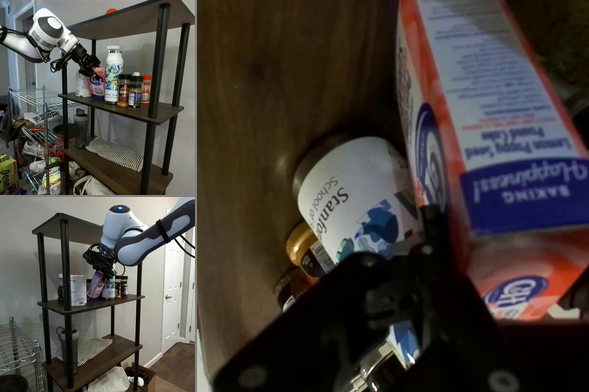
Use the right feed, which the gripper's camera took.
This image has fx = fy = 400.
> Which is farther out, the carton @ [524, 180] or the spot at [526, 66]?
The spot at [526, 66]
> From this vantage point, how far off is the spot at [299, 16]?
19.2 cm
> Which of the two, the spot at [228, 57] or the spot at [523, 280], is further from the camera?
The spot at [228, 57]
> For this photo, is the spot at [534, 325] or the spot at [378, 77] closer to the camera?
The spot at [534, 325]
